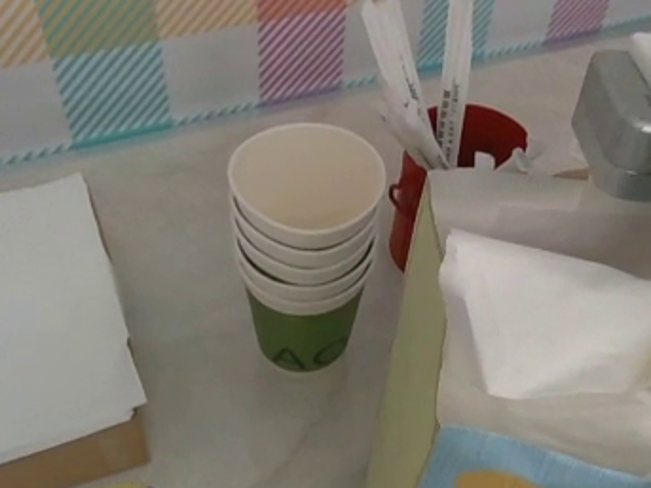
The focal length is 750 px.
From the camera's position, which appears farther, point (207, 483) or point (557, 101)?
point (557, 101)

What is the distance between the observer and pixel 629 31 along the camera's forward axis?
2.859 ft

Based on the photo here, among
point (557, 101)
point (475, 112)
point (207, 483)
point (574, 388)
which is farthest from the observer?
point (557, 101)

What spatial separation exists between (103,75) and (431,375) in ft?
1.644

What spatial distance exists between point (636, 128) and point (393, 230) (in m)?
0.422

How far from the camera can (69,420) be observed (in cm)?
44.2

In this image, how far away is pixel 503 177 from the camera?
0.970ft

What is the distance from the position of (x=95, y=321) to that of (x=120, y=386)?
5.1 centimetres

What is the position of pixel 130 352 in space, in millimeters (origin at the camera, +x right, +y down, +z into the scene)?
(-117, 66, 474)

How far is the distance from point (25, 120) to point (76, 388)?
0.980ft

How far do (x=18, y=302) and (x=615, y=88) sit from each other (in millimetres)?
416

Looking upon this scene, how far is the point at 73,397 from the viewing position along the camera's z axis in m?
0.451

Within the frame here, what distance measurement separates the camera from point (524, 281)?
23.2 cm

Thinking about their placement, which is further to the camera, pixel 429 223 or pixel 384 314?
pixel 384 314

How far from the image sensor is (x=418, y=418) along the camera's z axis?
0.262 m

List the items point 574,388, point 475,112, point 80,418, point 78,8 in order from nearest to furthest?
point 574,388 → point 80,418 → point 475,112 → point 78,8

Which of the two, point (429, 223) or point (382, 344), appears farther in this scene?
point (382, 344)

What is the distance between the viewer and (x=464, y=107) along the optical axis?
55.8cm

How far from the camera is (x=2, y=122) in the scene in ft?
2.147

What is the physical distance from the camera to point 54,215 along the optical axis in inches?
21.32

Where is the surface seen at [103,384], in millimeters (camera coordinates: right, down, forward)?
(-128, 82, 457)

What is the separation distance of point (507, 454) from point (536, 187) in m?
0.120

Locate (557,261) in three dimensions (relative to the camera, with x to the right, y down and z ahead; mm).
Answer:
(75, 6, 235)
